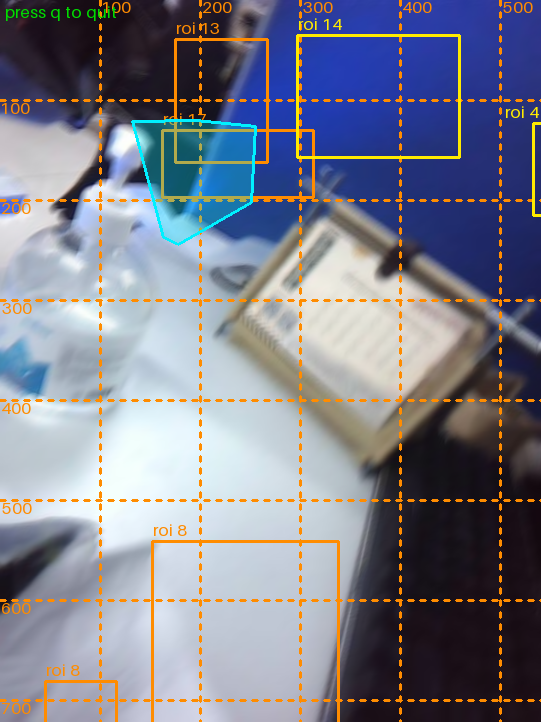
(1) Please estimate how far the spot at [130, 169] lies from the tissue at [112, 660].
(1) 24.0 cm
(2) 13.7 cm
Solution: (1)
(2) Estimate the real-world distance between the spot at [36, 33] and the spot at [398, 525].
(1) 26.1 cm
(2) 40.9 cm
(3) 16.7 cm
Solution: (2)
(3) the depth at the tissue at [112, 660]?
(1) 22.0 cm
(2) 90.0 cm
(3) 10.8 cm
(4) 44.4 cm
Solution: (1)
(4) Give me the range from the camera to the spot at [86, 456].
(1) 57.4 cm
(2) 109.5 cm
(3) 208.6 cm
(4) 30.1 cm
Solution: (4)
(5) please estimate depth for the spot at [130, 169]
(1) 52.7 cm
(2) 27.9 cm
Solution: (2)
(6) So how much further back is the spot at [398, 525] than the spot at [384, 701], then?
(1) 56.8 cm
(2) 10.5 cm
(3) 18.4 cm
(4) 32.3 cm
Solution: (2)
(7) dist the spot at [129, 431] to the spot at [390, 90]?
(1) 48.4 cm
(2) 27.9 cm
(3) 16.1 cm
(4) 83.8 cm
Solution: (1)
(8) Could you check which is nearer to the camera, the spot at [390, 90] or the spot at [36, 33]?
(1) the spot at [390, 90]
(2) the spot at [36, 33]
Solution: (2)
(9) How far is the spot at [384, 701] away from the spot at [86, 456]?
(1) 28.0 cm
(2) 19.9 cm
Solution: (2)
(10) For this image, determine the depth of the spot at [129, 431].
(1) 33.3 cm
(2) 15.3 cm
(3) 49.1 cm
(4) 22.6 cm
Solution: (1)
